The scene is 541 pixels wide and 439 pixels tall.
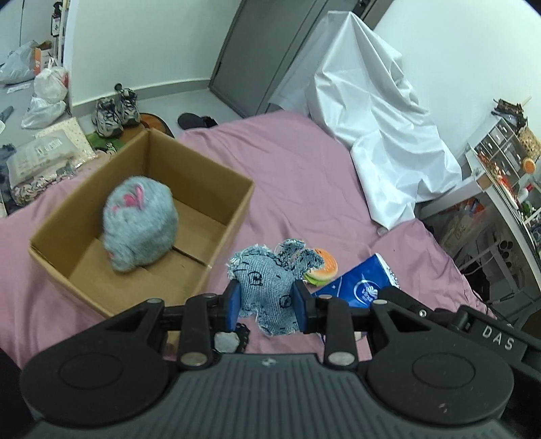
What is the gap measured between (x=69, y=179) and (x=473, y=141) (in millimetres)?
1165

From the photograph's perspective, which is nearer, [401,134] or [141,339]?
[141,339]

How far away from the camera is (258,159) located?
0.454m

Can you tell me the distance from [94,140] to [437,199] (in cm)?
133.2

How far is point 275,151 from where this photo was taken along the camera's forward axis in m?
0.487

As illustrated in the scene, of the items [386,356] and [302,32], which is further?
[302,32]

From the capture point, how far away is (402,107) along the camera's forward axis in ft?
2.333

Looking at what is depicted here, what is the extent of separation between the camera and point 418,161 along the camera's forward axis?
2.044 feet

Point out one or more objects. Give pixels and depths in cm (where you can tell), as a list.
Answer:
- white cover (379,111): 68.8 cm
- tissue pack (358,287): 17.2 cm
- grey furry plush (139,230): 22.5 cm
- black patch toy (230,339): 24.4 cm
- blue denim soft toy (267,287): 13.7 cm
- open cardboard box (216,243)

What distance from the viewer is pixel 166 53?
1.040 m

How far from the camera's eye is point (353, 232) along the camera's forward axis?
0.438 meters

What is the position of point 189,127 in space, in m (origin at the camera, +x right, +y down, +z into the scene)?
(-0.379, -0.473, 1.117)

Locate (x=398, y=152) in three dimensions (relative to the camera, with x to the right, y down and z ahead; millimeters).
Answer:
(378, -210, 638)

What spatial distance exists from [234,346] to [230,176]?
0.615 ft

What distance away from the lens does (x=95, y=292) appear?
0.223 m

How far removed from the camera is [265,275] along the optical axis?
139 mm

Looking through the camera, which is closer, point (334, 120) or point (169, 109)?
point (334, 120)

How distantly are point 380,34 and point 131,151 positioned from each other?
1075 mm
